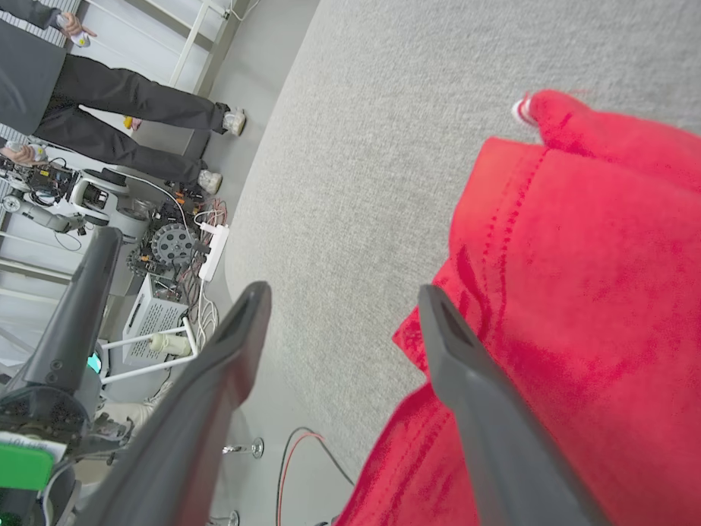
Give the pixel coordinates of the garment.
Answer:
(642, 290)

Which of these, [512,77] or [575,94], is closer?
[575,94]

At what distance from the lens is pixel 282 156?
1.165 feet

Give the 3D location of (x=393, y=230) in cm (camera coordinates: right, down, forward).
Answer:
(2.4, -1.8, 21.0)

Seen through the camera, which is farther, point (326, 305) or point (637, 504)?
point (326, 305)

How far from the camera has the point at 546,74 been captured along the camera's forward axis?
0.524 ft

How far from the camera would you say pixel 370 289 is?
0.22 metres

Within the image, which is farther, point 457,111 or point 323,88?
point 323,88

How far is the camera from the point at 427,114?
0.689 feet

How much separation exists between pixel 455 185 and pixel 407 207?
0.100 feet

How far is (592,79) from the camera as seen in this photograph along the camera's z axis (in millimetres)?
144

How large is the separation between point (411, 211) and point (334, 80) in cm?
17.3

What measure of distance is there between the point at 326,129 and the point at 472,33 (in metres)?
0.13

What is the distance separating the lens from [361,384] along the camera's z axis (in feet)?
0.69

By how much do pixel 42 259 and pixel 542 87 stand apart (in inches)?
98.76

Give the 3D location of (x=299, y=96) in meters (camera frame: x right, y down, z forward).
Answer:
(-0.050, -0.164, 0.361)

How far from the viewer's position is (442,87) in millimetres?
207

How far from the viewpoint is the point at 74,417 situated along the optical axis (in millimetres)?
196

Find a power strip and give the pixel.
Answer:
(215, 248)
